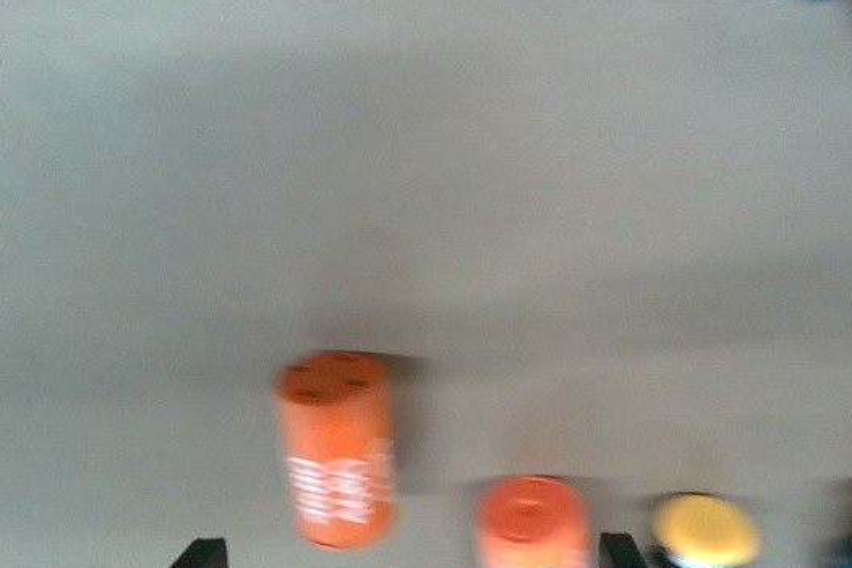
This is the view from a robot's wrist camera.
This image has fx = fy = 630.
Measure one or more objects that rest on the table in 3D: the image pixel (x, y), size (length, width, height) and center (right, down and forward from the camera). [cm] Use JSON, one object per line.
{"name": "orange cylindrical container", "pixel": [332, 408], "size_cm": [7.9, 4.5, 4.1], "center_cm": [-3.7, 7.3, 28.0]}

